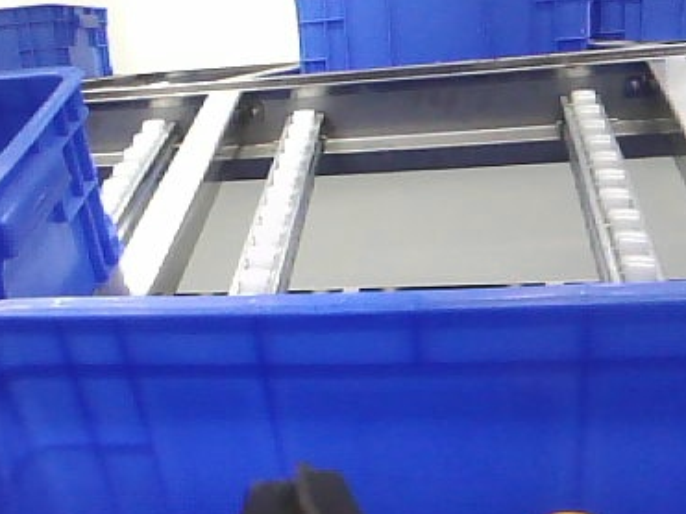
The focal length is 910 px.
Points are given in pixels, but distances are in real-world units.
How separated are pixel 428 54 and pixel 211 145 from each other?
578 mm

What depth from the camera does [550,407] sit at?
40.8cm

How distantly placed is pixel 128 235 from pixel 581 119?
0.476 m

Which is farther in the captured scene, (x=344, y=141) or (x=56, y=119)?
(x=344, y=141)

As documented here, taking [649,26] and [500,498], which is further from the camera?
[649,26]

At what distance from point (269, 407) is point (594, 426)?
14.6 cm

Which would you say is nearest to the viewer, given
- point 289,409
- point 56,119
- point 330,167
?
point 289,409

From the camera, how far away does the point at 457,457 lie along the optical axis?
42.8 centimetres

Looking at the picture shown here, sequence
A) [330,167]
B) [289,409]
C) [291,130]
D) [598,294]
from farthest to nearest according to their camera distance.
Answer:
[330,167]
[291,130]
[289,409]
[598,294]

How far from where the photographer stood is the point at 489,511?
0.445 m

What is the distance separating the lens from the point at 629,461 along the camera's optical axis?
1.381 feet

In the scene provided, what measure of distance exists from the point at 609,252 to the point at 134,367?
1.431 feet

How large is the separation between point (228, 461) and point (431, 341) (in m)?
0.124

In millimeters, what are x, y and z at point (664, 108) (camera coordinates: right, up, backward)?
(329, 152, -976)

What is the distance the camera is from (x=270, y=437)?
16.95 inches

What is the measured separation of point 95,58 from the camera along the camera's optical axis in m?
1.947

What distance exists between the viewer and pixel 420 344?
39.5 centimetres

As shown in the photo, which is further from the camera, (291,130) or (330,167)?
(330,167)

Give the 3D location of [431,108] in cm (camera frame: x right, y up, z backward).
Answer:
(10.0, 16.9, -105.5)

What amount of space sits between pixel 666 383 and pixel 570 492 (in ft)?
0.245

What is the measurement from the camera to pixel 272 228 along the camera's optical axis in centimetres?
79.4

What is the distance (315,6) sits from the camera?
1393 mm

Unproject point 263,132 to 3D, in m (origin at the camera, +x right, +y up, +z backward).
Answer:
(-0.094, 0.147, -1.074)
